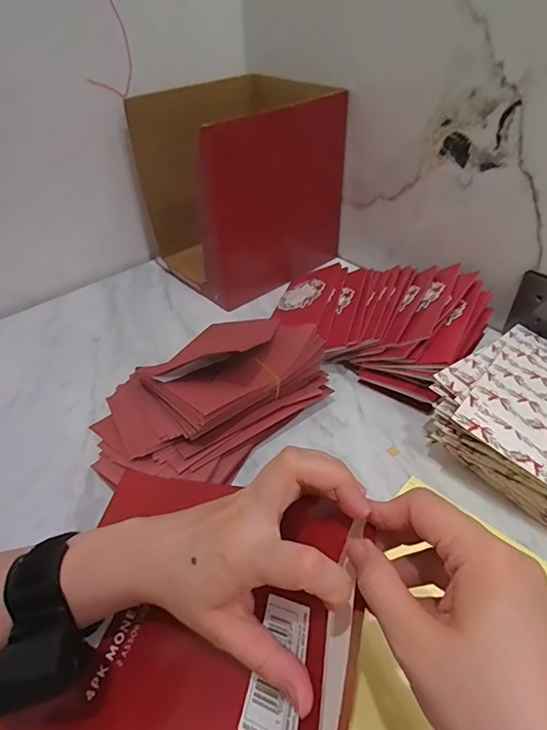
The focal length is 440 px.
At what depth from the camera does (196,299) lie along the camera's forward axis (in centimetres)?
64.9

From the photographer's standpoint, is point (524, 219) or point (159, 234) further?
point (159, 234)

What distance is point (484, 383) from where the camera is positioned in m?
0.41

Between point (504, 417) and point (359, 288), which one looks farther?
point (359, 288)

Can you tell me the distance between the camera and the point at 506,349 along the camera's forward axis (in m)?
0.46

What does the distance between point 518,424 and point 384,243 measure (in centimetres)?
36.4

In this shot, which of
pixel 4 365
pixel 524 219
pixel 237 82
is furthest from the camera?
pixel 237 82

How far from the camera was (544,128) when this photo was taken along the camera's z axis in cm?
44.1

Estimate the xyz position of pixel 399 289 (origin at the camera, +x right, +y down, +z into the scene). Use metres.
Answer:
(0.160, -0.097, 0.569)

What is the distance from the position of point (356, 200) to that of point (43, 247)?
473 millimetres

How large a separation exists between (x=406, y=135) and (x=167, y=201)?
0.37m

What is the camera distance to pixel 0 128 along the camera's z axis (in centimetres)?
54.1

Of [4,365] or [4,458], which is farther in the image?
[4,365]

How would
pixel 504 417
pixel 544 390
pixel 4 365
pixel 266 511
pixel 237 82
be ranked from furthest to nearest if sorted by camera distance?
pixel 237 82, pixel 4 365, pixel 544 390, pixel 504 417, pixel 266 511

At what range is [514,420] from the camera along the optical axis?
37.7 centimetres

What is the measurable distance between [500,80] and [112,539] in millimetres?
553

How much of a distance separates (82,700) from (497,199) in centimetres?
59.9

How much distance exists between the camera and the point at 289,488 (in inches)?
9.55

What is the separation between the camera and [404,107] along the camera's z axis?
550 mm

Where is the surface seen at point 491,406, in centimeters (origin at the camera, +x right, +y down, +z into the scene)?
(18.7, 3.6, 38.2)

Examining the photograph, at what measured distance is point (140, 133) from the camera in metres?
0.63

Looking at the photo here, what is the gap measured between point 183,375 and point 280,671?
0.27 metres

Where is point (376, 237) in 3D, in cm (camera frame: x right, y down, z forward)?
(15.3, -19.0, 66.2)
